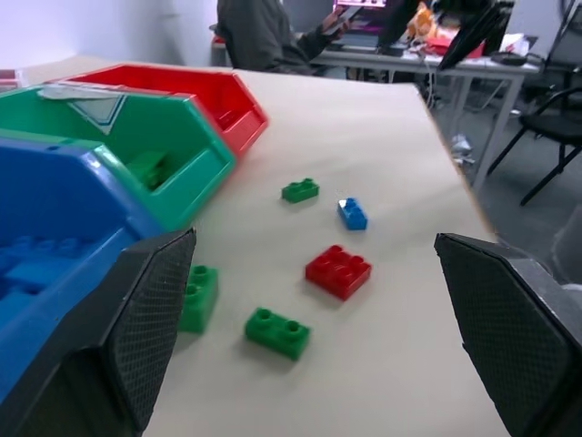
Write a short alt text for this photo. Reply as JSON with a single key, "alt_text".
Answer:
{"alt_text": "Toy building bricks scattered on a pale table beside coloured bins, seen between two dark gripper fingers"}
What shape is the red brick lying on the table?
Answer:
It is a rectangular block with round studs on top.
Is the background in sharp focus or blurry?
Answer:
Somewhat blurry
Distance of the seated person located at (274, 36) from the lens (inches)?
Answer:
42.5 in or so.
